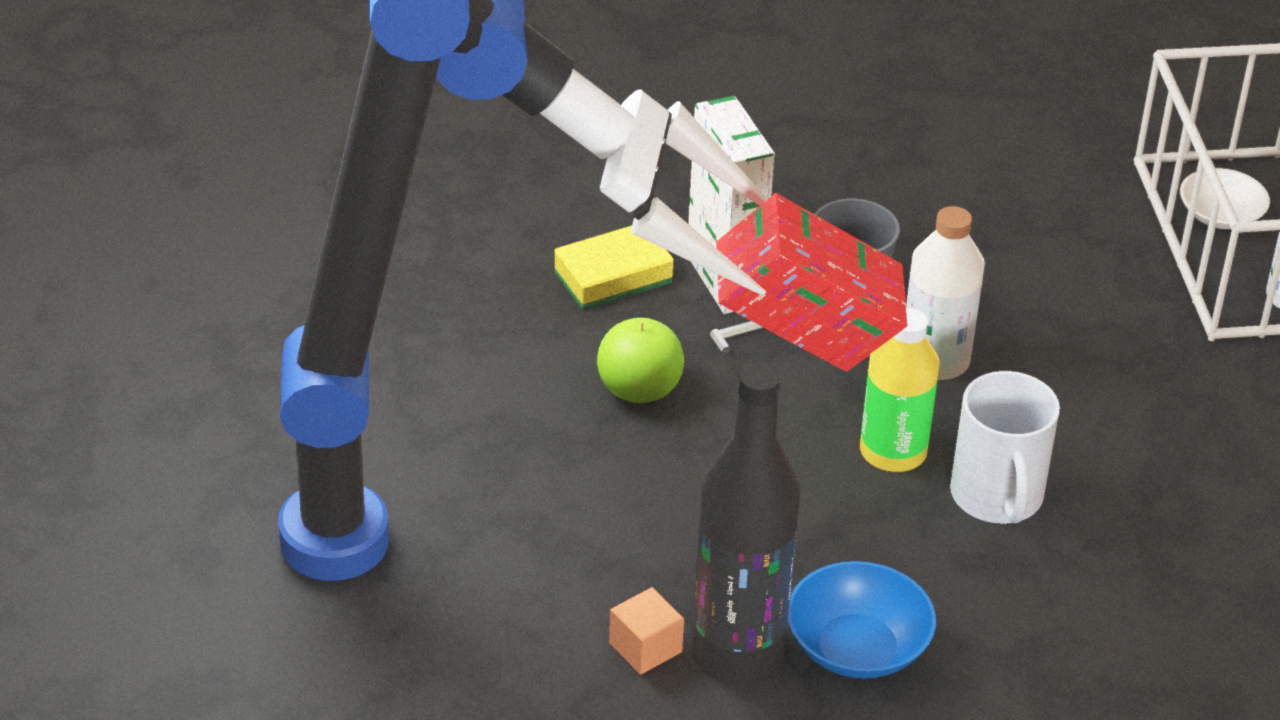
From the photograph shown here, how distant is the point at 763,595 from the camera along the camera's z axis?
85.64 inches

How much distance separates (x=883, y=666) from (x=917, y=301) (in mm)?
374

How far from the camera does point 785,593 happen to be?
2.20m

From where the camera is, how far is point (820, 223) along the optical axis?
2163mm

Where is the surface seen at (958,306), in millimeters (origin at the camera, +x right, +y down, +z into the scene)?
(281, -47, 2463)

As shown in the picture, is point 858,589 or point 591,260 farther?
point 591,260

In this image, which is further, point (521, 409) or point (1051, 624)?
point (521, 409)

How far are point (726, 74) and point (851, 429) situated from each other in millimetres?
533

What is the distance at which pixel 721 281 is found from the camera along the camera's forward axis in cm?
215.6

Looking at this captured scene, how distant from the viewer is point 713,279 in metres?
2.58

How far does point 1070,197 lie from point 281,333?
0.78m

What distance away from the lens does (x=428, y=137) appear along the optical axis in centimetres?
276.2

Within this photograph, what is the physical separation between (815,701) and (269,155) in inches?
33.56

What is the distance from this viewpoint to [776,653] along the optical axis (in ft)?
7.34

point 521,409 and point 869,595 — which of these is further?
point 521,409

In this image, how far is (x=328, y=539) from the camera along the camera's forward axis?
2300mm

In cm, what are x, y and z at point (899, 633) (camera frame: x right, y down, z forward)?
(21.2, 22.3, 228.0)
